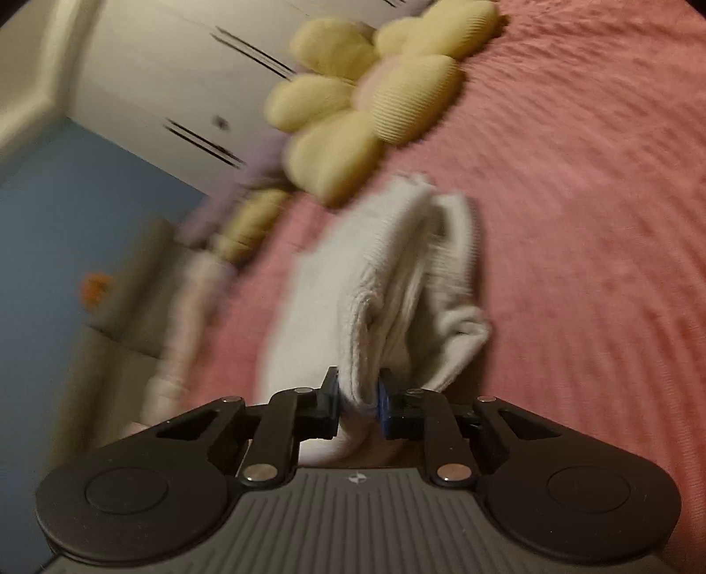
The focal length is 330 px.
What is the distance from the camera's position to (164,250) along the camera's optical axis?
1.705 m

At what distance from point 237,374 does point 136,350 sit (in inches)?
45.50

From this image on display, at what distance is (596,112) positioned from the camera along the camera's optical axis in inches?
6.13

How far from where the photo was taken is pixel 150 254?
63.54 inches

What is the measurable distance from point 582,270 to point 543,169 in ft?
0.291

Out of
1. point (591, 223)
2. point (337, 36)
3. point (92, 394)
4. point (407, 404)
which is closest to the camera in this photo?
point (407, 404)

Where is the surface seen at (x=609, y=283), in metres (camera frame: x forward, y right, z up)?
(0.126, 0.123, 0.008)

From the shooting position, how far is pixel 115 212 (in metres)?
1.813

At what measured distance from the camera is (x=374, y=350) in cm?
13.8

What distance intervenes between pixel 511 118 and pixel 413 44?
32.8 cm

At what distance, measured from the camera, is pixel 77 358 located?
1099 mm

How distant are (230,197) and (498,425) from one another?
1170 mm

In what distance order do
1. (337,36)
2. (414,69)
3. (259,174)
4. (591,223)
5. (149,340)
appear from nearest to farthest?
(591,223)
(414,69)
(337,36)
(259,174)
(149,340)

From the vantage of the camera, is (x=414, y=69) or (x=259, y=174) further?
(x=259, y=174)

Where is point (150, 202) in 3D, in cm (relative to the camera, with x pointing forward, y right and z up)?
(204.7, -155.6, 72.8)

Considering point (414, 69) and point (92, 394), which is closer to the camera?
point (414, 69)

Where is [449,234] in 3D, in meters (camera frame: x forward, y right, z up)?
(0.196, 0.057, 0.040)

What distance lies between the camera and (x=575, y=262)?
0.148 meters

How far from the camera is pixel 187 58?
1532 millimetres

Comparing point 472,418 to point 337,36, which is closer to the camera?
point 472,418

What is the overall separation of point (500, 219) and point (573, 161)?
6.9 centimetres

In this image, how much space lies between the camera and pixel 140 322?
55.68 inches

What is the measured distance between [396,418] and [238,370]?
0.556 metres
